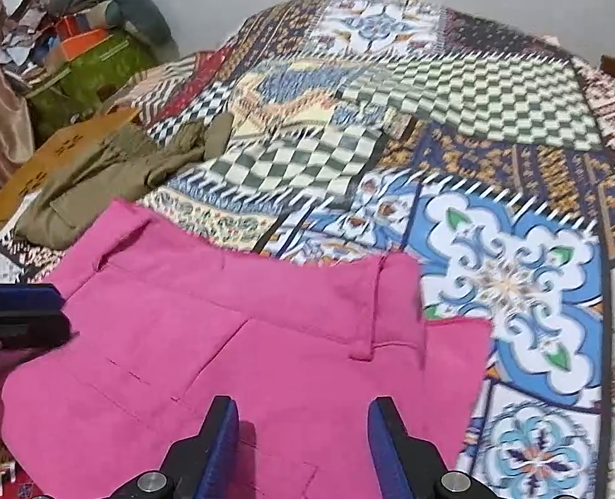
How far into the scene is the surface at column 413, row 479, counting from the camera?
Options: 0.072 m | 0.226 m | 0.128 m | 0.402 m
0.072 m
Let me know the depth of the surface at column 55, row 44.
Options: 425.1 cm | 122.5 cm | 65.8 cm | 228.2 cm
122.5 cm
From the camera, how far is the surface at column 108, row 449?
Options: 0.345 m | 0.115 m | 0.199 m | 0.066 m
0.115 m
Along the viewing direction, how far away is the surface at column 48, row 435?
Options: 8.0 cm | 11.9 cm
11.9 cm
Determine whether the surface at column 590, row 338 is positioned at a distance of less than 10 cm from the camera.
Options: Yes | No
No
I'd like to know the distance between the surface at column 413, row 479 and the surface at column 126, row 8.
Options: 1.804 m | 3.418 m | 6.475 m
1.804 m
